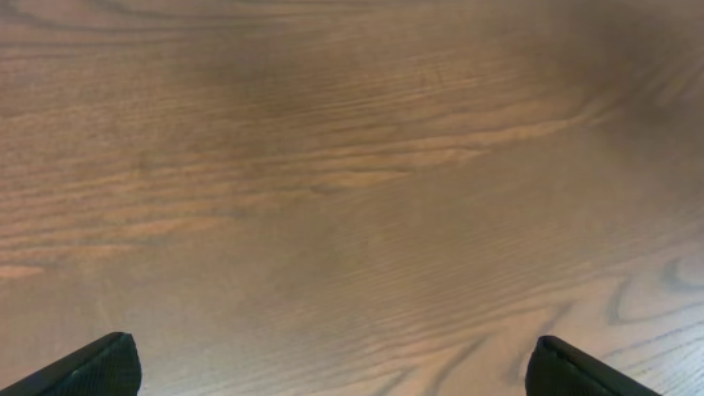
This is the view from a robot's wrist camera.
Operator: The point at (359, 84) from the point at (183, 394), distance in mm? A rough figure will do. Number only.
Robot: 341
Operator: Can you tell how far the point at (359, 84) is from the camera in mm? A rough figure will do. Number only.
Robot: 456
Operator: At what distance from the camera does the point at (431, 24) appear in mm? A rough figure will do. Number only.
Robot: 499
